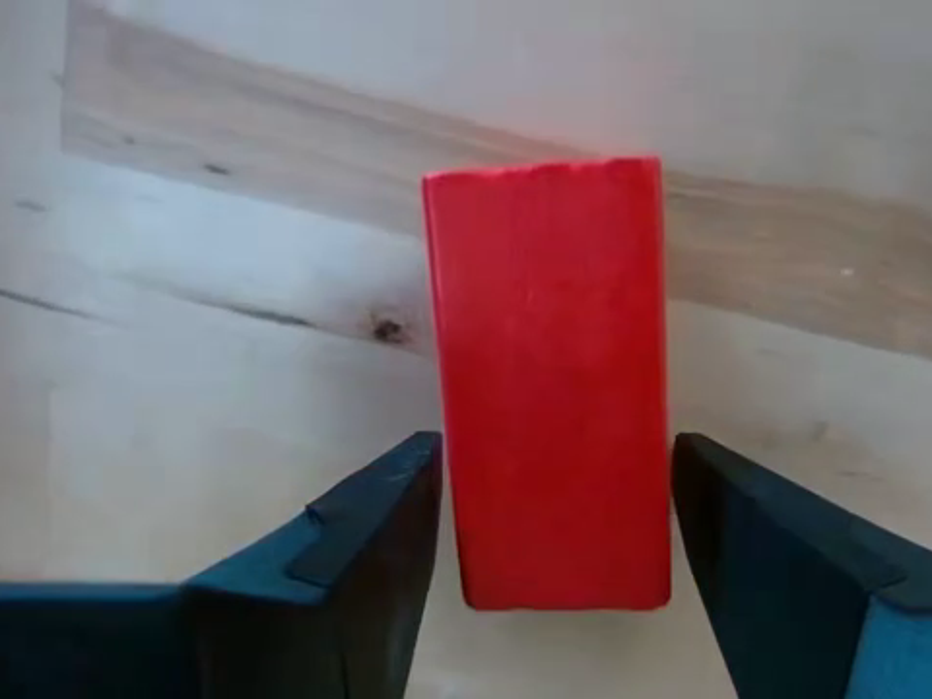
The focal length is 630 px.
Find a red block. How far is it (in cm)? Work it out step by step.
Position in the image: (550, 379)
Opposite edges: (541, 164), (554, 608)
Span in pixels = sqrt((554 - 541)^2 + (608 - 164)^2) = 444 px
Physical span: about 6.1 cm
Distance from the camera = focal length * physical span / span in pixels = 630 * 6.1 / 444 = 8.7 cm
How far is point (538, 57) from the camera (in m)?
0.102
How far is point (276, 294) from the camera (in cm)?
11.6
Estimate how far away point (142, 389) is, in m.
0.124
